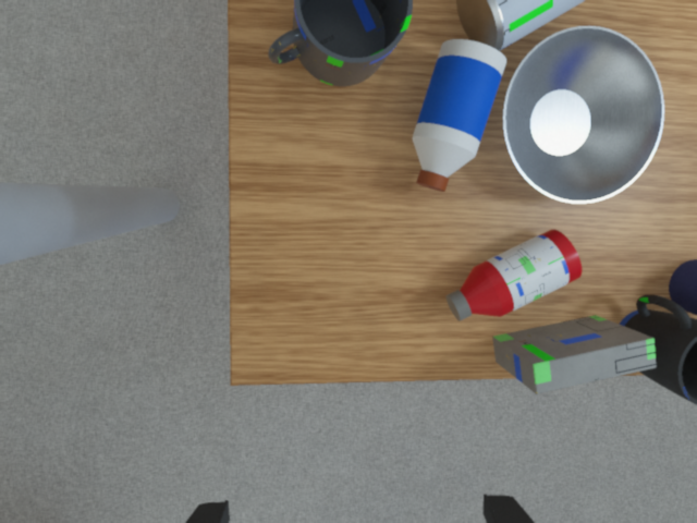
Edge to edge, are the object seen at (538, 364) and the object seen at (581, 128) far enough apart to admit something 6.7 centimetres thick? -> yes
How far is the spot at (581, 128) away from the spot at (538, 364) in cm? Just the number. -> 26.1
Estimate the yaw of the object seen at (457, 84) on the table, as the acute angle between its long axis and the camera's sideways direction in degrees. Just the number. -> 72
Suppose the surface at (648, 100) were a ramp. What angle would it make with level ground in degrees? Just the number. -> 51
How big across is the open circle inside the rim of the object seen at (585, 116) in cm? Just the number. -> 16.5
